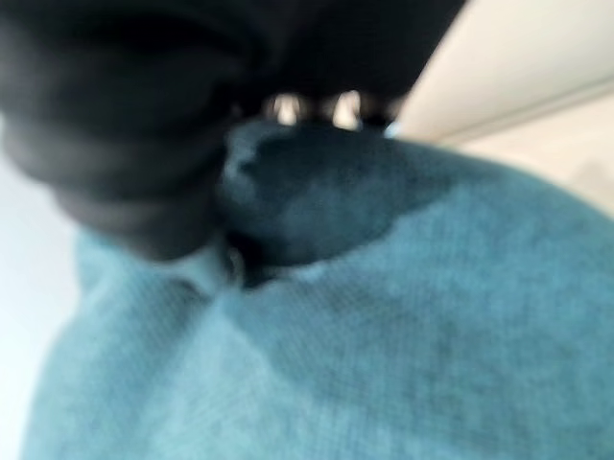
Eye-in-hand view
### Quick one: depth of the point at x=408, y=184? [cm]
7.6

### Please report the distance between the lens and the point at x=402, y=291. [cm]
7.0

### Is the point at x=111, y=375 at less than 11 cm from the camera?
yes

